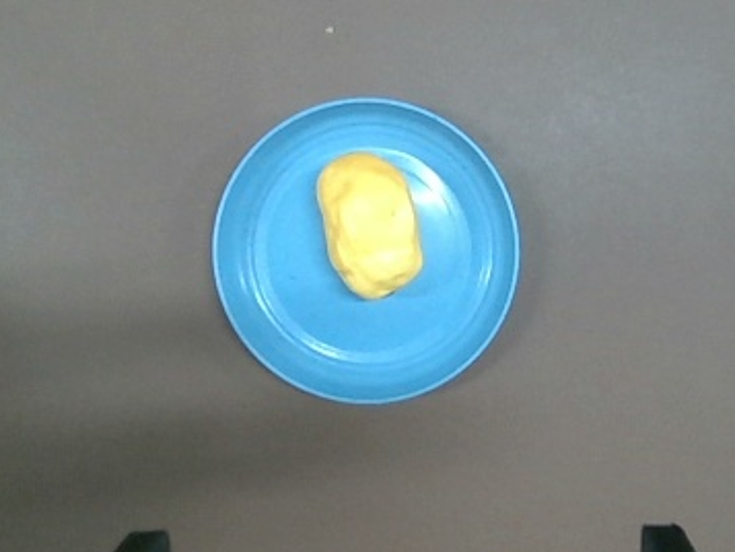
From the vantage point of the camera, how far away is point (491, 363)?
54.0 cm

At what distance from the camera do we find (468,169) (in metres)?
0.52

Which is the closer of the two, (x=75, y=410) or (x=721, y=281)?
(x=721, y=281)

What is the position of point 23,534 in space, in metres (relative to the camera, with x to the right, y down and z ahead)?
(-0.234, 0.177, 0.580)

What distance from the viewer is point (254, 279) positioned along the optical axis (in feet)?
1.76

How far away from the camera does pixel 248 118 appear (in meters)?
0.54

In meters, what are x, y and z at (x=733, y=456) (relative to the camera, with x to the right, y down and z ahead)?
(0.255, 0.126, 0.531)

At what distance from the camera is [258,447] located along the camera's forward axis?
1.835 feet

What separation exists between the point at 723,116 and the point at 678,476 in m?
0.25

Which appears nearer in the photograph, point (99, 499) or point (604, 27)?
point (604, 27)

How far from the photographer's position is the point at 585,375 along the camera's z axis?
0.54 metres

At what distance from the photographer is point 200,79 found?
54.1 cm

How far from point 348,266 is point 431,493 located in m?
0.17

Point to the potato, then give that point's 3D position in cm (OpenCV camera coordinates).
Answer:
[371, 223], at (0.4, -3.2, 48.4)

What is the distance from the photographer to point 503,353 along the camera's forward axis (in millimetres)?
539

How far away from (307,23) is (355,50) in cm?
3.6

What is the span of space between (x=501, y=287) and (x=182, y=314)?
21.6 centimetres
